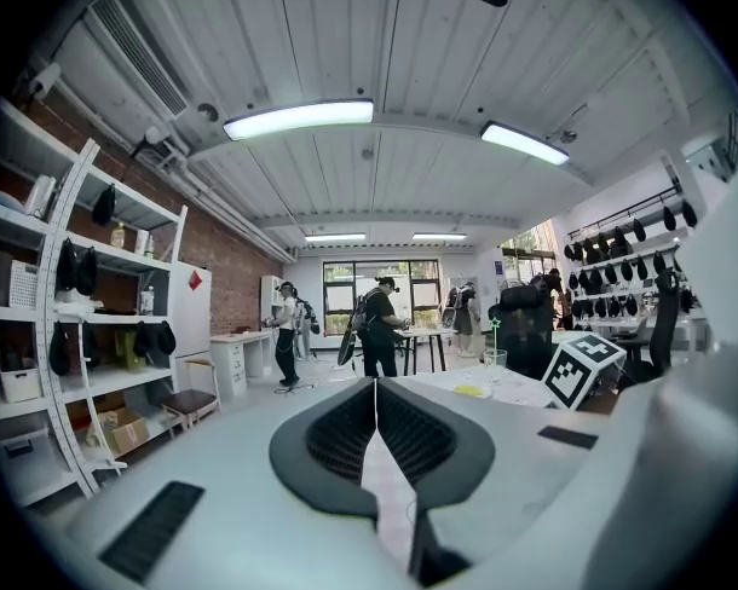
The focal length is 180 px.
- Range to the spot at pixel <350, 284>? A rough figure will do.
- 470 centimeters
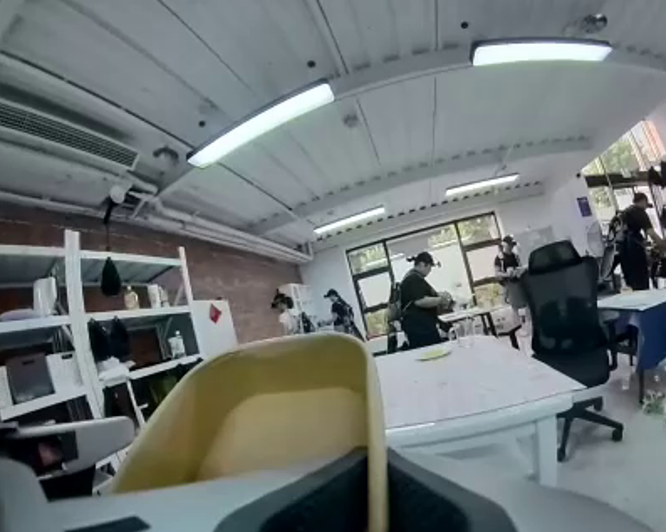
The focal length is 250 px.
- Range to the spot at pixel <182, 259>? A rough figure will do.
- 232 centimeters
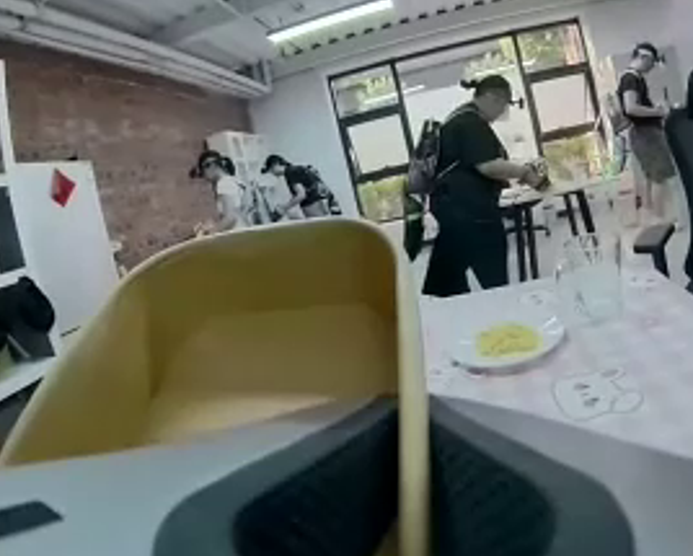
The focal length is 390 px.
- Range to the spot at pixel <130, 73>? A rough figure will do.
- 317 centimeters
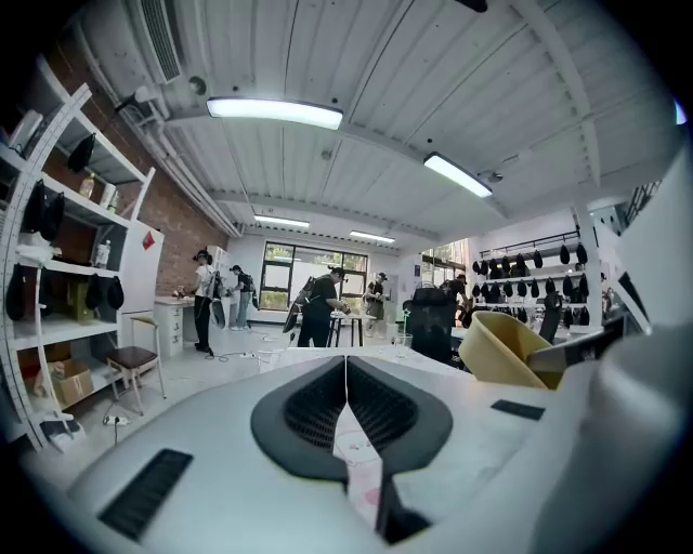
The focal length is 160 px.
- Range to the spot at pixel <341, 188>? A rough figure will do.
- 282 centimeters
